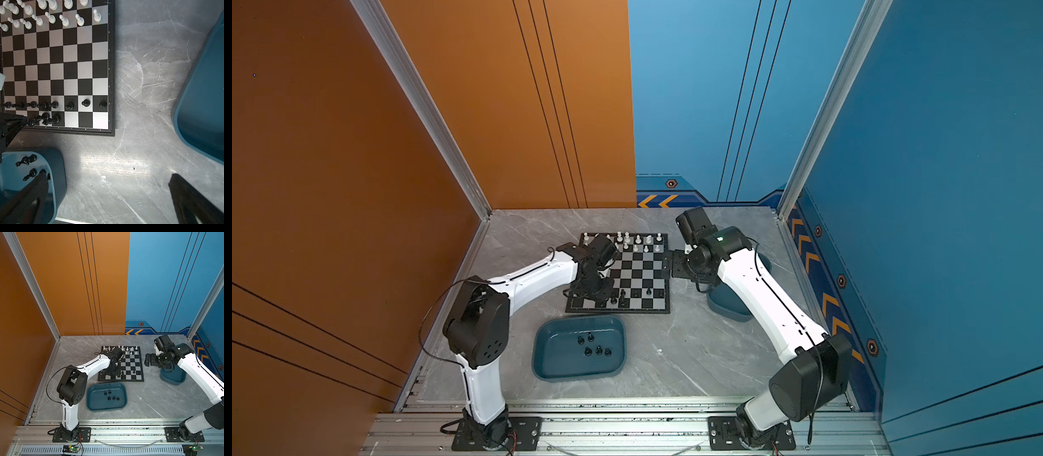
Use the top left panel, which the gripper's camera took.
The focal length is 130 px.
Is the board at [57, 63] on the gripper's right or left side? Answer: left
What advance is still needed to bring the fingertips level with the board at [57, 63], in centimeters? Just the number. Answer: 25.2
